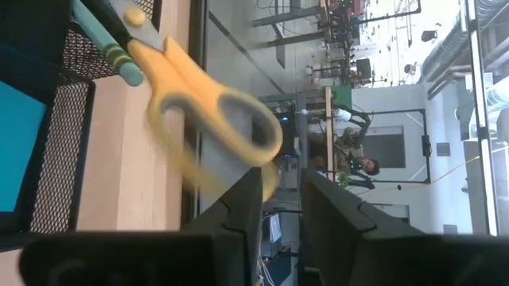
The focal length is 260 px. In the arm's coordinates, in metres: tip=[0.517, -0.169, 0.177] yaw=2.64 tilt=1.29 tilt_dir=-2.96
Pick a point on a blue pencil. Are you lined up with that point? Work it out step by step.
Blue pencil: at (119, 59)
Going straight down, the gripper lands at: (21, 196)
Offset right in the picture ≈ -0.014 m, after correcting for the viewing angle (in raw pixels, the point is right of the landing spot)
Offset up in the picture ≈ 0.076 m
Picture right, in the arm's axes = (cos(yaw), sin(yaw)) = (cos(2.64), sin(2.64)) = (-0.877, 0.481)
Picture up, in the arm's axes = (-sin(yaw), cos(yaw)) = (-0.481, -0.877)
Move = offset right × picture right + offset up × picture up = -0.014 × (-0.877, 0.481) + 0.076 × (-0.481, -0.877) = (-0.024, -0.073) m
Target = tip + move = (0.517, -0.169) + (-0.024, -0.073) = (0.493, -0.242) m
Distance to move = √((-0.024)² + (-0.073)²) = 0.077 m
Lined up (within 0.02 m)? 0.077 ≥ 0.02, so no
